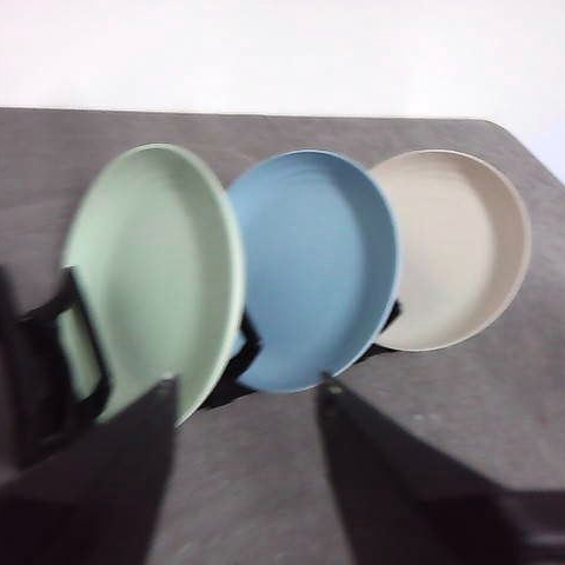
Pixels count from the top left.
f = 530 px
The z-distance from the camera to the green plate located at [152, 247] is 15.9 inches.
The fingertips would come level with the light blue plate located at [314, 217] after a forward move of 13.0 inches.
In the photo, the light blue plate located at [314, 217] is found to the right of the gripper.
Straight-line range from the fingertips to the beige plate located at [464, 224]: 17.7 inches.
The off-center distance of the green plate located at [152, 247] from the gripper centerline is 2.9 inches to the left.
